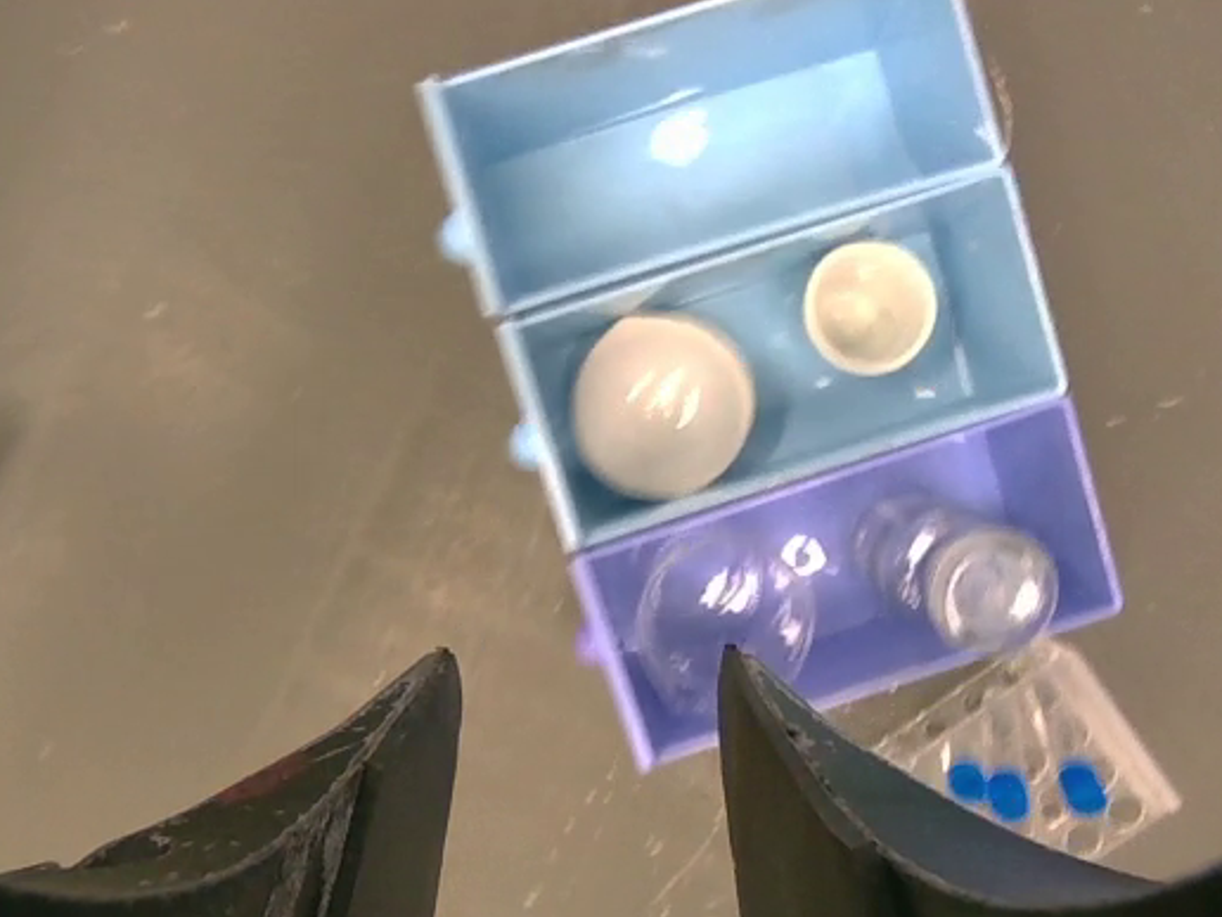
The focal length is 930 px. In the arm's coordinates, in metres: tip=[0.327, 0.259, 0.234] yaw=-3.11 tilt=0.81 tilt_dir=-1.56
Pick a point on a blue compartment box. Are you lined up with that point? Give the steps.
Blue compartment box: at (759, 112)
Where the gripper would land if lowered vertically: (589, 579)
Offset right in the image ≈ 0.064 m
Offset up in the image ≈ 0.172 m
Image right, in the arm's axes = (cos(yaw), sin(yaw)) = (cos(-3.11), sin(-3.11)) = (-1.000, -0.032)
Image up, in the arm's axes = (-sin(yaw), cos(yaw)) = (0.032, -1.000)
Move = offset right * image right + offset up * image up = 0.064 * (-1.000, -0.032) + 0.172 * (0.032, -1.000) = (-0.058, -0.174) m
New position = tip + move = (0.327, 0.259) + (-0.058, -0.174) = (0.269, 0.085) m
Length of the move = sqrt((-0.058)^2 + (-0.174)^2) = 0.183 m
Lined up (within 0.02 m)? 0.183 >= 0.02, so no
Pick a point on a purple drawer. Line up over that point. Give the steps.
Purple drawer: at (1017, 467)
Where the gripper would land if lowered vertically: (589, 579)
Offset right in the image ≈ 0.157 m
Offset up in the image ≈ 0.037 m
Image right, in the arm's axes = (cos(yaw), sin(yaw)) = (cos(-3.11), sin(-3.11)) = (-1.000, -0.032)
Image up, in the arm's axes = (-sin(yaw), cos(yaw)) = (0.032, -1.000)
Move = offset right * image right + offset up * image up = 0.157 * (-1.000, -0.032) + 0.037 * (0.032, -1.000) = (-0.156, -0.042) m
New position = tip + move = (0.327, 0.259) + (-0.156, -0.042) = (0.171, 0.217) m
Length of the move = sqrt((-0.156)^2 + (-0.042)^2) = 0.162 m
Already lined up (within 0.02 m)? 0.162 >= 0.02, so no
